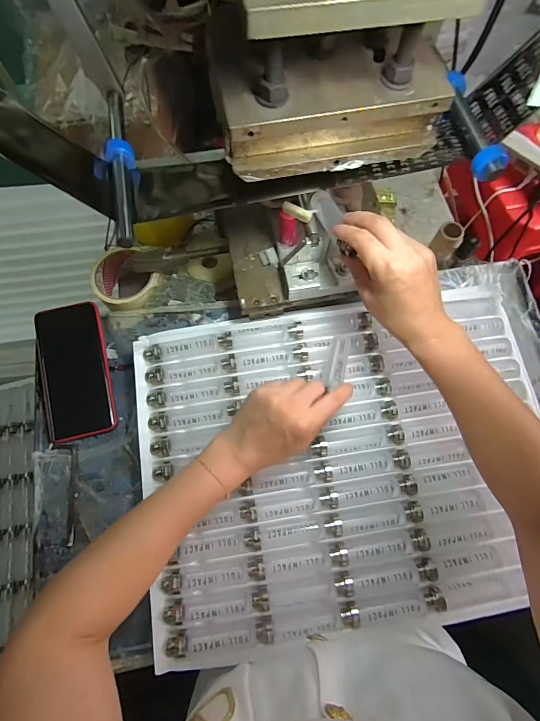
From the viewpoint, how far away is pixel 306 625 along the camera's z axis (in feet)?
1.074

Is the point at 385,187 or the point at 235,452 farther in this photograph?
the point at 385,187

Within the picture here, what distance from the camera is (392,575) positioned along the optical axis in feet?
1.110

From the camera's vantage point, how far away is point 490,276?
478mm

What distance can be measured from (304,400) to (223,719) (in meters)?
0.229

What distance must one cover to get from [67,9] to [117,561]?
1.471 feet

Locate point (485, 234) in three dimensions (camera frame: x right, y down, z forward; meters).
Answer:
(0.492, -0.284, 0.812)

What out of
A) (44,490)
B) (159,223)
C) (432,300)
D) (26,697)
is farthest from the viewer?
(159,223)

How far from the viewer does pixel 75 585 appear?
0.831ft

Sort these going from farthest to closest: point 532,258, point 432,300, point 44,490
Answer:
point 532,258 > point 44,490 > point 432,300

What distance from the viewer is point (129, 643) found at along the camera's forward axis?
1.160 ft

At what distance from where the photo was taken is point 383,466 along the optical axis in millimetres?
369

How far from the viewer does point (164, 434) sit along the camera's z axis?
0.382 metres

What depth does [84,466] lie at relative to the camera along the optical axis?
40.2 centimetres

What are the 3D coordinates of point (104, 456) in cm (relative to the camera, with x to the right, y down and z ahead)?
(-19.4, 11.3, 40.6)

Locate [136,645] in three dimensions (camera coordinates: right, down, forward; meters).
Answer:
(-0.140, 0.300, 0.355)

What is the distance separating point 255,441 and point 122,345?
23.4 centimetres

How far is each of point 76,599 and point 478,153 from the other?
0.485m

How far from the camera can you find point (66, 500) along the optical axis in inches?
15.41

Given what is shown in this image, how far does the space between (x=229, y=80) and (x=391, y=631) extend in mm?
493

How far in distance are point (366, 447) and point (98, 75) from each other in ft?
1.491

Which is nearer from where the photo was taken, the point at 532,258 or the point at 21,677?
the point at 21,677

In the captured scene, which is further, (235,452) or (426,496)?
(426,496)
